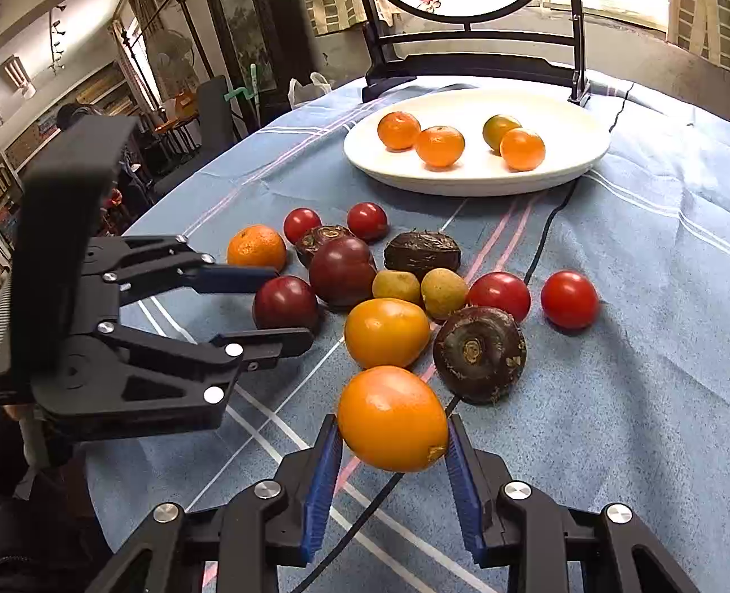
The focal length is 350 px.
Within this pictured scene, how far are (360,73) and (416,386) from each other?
1626 millimetres

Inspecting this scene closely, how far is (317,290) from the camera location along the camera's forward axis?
0.662 ft

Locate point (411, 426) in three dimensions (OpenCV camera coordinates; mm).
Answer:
(14, 39, 99)

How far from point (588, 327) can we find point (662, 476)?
8.8 cm

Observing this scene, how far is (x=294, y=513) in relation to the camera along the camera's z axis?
6.8 centimetres

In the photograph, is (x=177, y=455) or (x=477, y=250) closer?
(x=177, y=455)

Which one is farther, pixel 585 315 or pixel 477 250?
pixel 477 250

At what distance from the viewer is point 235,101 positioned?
1720mm

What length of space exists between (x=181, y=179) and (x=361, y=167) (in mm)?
1910

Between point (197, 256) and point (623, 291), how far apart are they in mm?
252

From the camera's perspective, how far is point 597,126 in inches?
9.73

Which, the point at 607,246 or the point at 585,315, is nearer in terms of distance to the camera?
the point at 585,315

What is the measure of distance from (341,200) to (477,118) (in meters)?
0.202

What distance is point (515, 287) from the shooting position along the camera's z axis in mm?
160

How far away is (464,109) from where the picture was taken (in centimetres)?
36.9

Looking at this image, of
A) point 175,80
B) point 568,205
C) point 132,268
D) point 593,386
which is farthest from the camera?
point 175,80

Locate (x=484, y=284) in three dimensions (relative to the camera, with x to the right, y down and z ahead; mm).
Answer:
(59, -7, 166)

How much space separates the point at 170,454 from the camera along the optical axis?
163 millimetres

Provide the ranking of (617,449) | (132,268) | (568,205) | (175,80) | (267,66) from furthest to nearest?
(175,80) > (267,66) > (568,205) > (132,268) > (617,449)

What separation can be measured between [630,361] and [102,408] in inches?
8.76

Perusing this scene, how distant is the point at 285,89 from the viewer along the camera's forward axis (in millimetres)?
1434

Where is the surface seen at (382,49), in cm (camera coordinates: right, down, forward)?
(2.0, -44.5, 50.6)

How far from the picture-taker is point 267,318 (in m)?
0.185
